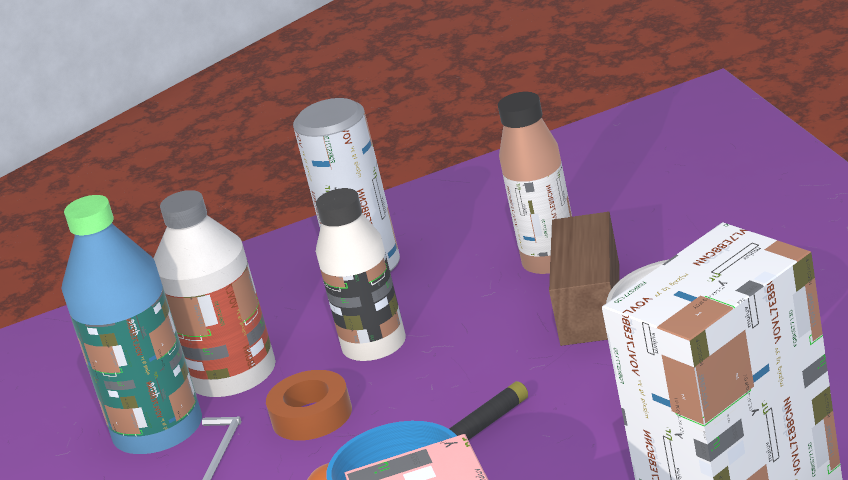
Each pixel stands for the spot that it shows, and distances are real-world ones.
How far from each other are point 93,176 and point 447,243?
7.375 ft

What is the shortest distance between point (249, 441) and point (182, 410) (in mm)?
52

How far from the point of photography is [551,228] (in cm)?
160.1

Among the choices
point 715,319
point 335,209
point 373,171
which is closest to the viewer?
point 715,319

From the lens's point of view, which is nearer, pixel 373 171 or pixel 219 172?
pixel 373 171

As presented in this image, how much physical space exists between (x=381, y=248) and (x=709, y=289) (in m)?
0.352

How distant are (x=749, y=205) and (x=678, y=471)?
41.3 cm

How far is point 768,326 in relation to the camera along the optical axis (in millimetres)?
1250

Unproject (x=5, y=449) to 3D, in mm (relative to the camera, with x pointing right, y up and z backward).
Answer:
(-295, -148, -1564)

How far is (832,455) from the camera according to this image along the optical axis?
4.348ft

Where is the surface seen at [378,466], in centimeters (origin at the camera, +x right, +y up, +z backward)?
(-2.4, -11.9, -116.9)

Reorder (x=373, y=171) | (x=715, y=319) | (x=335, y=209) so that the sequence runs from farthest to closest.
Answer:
(x=373, y=171) > (x=335, y=209) > (x=715, y=319)

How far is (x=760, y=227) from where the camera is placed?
161.4cm

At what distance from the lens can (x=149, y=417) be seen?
1508 millimetres

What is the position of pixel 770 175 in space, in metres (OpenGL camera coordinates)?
(0.262, 0.049, -1.676)

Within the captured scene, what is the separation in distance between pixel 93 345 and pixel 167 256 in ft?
0.279

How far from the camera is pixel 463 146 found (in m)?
3.667

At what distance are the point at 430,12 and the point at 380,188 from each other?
255.3cm

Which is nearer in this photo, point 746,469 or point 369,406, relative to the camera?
point 746,469

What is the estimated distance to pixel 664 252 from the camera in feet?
5.288

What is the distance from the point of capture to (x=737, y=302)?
122.8cm

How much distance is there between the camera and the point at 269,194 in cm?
366.1
